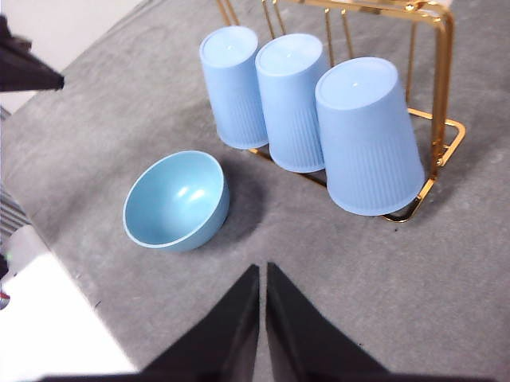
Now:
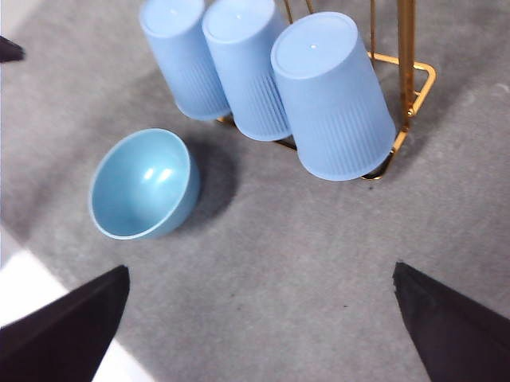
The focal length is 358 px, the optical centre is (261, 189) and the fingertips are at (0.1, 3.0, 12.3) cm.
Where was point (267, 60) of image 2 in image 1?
[310, 95]
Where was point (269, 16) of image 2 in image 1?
[317, 57]
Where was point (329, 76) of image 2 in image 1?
[367, 110]
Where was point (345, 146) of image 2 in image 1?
[375, 180]
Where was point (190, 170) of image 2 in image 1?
[223, 191]
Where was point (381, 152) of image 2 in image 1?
[409, 193]
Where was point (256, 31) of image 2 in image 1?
[303, 68]
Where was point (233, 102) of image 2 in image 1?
[271, 132]
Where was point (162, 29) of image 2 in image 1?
[218, 60]
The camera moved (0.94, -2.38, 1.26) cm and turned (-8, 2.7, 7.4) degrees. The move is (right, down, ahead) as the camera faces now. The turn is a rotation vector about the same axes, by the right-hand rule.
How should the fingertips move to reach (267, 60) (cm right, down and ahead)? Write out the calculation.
In image 1: (310, 95)
Lens distortion: small
Corrected for the turn = (310, 95) rotated by (8, -2.7, -7.4) degrees = (279, 35)
Shift in y = 35 - 60 = -25 px
Pixels from centre = 35 - 189 = -154 px
Depth = (focal length * move down - pixels from centre * move ahead) / shift = (358 * (-2.38) - (-154) * 1.26) / (-25) = (-852.04 - (-194.04)) / (-25) = -658 / (-25) = 26.3 cm
Right of the camera = (x - centre x) * depth / focal length = (267 - 261) * 26.3 / 358 = 0.4 cm
Down from the camera = (y - centre y) * depth / focal length = (60 - 189) * 26.3 / 358 = -9.5 cm
Offset = (right, down, depth) - fingertips = (0.4, -9.5, 26.3) - (0.1, 3.0, 12.3) = (0.3, -12.5, 14.0) cm
Between the fingers? no
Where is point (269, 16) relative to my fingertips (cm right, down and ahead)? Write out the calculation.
In image 1: (317, 57)
Lens distortion: small
Corrected for the turn = (317, 57) rotated by (8, -2.7, -7.4) degrees = (281, -8)
Shift in y = -8 - 16 = -24 px
Pixels from centre = -8 - 189 = -197 px
Depth = (focal length * move down - pixels from centre * move ahead) / shift = (358 * (-2.38) - (-197) * 1.26) / (-24) = (-852.04 - (-248.22)) / (-24) = -603.82 / (-24) = 25.2 cm
Right of the camera = (x - centre x) * depth / focal length = (269 - 261) * 25.2 / 358 = 0.6 cm
Down from the camera = (y - centre y) * depth / focal length = (16 - 189) * 25.2 / 358 = -12.2 cm
Offset = (right, down, depth) - fingertips = (0.6, -12.2, 25.2) - (0.1, 3.0, 12.3) = (0.5, -15.2, 12.9) cm
Between the fingers? no
